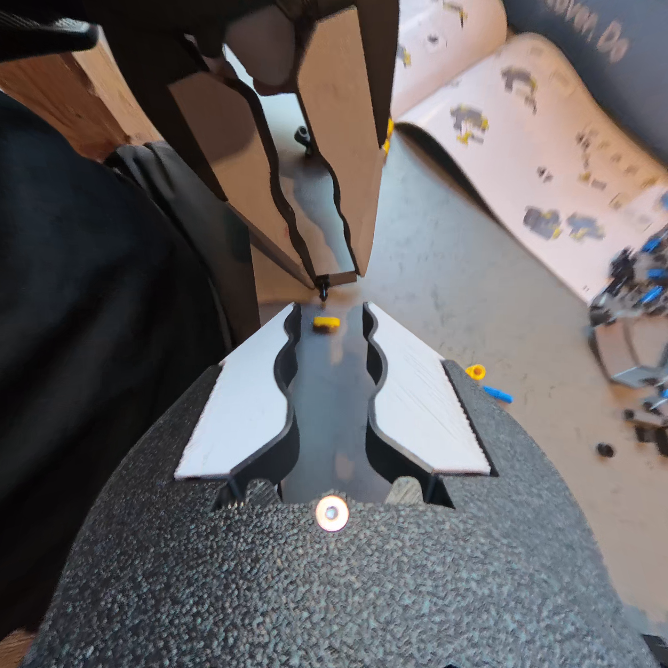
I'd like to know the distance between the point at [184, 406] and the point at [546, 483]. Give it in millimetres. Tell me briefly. Somewhere around 90 millimetres.
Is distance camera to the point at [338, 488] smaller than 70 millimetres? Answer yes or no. No.
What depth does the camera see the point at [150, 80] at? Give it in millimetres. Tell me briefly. 97 millimetres, roughly.
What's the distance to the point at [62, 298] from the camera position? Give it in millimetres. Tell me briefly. Maybe 137 millimetres.
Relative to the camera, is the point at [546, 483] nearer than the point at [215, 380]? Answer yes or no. Yes.
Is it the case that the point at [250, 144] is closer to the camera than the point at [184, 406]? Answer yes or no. No.
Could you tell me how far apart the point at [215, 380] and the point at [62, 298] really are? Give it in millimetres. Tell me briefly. 112 millimetres
